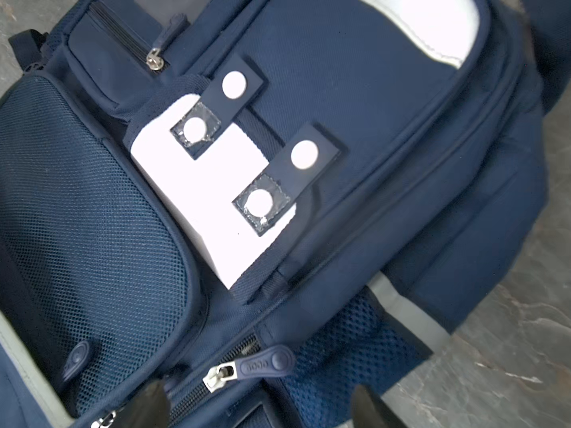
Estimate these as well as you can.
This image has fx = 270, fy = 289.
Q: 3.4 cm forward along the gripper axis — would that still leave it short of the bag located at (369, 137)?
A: Yes.
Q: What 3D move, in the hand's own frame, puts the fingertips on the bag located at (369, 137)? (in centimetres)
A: Right 5.6 cm, then up 6.9 cm, then forward 7.8 cm.
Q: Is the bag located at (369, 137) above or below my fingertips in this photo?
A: Above.
